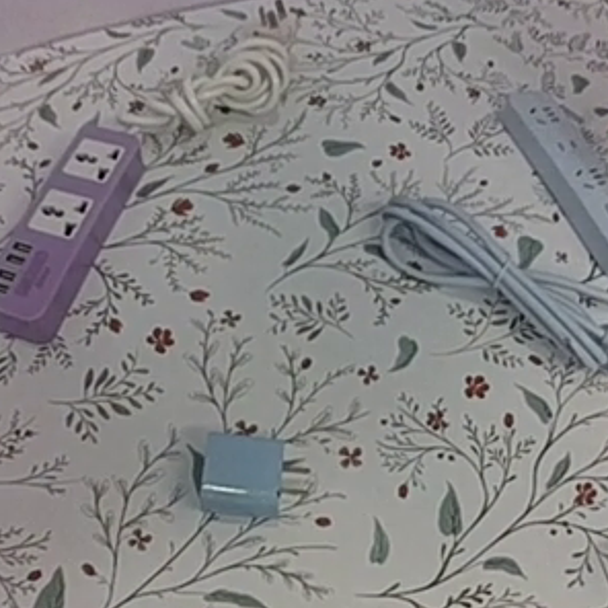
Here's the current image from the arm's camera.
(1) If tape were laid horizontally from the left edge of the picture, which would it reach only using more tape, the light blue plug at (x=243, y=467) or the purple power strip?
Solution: the light blue plug
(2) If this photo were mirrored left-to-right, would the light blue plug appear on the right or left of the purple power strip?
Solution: left
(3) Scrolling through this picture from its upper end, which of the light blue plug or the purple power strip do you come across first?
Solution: the purple power strip
